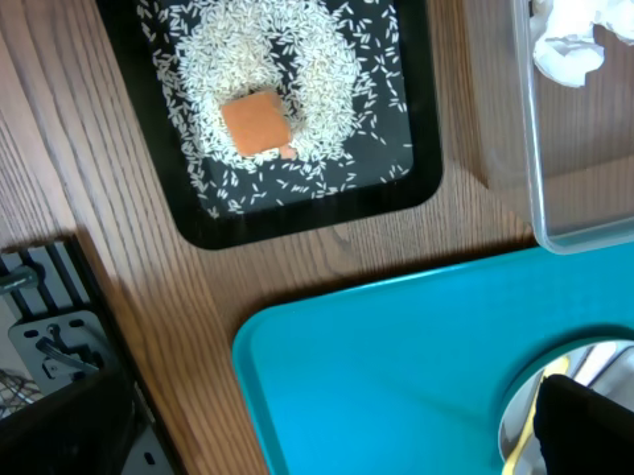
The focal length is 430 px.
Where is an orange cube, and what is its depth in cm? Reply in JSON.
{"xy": [258, 126], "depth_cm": 28.2}
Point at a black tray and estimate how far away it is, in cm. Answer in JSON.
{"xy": [234, 230], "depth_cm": 32.5}
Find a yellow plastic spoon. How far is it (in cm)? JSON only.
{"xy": [554, 364], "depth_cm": 40.0}
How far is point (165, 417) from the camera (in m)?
0.393
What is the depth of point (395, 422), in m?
0.420
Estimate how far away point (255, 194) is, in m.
0.324
